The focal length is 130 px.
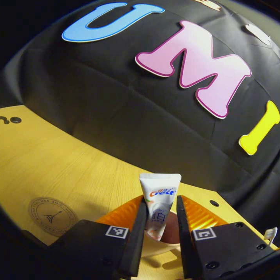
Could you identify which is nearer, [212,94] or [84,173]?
[84,173]

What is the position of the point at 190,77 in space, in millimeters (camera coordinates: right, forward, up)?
(140, 305, 216)

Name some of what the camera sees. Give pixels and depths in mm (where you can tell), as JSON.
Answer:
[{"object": "stamped emblem", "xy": [51, 216]}, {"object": "toothbrush", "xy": [270, 235]}, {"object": "white plastic toothpaste tube", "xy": [159, 198], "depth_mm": 108}, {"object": "pale wooden desk", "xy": [45, 163]}, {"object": "beige round cup", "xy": [155, 246]}]

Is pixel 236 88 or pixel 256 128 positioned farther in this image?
pixel 256 128

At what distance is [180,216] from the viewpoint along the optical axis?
0.291 feet

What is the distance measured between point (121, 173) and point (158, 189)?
285 mm

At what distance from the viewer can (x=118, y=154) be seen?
436 millimetres

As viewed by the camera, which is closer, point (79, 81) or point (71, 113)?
point (79, 81)

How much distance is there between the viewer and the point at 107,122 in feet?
1.26

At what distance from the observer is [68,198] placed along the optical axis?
0.609 feet

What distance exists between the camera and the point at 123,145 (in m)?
0.42

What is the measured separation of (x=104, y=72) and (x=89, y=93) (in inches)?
3.43

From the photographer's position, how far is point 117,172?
14.40 inches

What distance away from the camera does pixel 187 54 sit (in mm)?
271

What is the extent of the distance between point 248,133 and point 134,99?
48.2 centimetres

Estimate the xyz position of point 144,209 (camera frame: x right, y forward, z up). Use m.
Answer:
(0.001, 0.105, -0.076)

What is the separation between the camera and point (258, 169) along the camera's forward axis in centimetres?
46.0

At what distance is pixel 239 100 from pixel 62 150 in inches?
24.54
